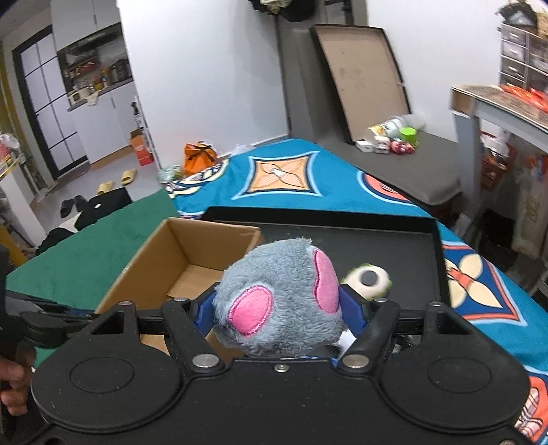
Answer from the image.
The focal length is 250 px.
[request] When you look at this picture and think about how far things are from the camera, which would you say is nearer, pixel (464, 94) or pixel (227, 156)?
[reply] That would be pixel (464, 94).
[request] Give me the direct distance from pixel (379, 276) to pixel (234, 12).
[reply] Close to 62.0 in.
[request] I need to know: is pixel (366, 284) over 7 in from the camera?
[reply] Yes
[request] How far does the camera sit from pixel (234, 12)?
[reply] Around 42.5 in.
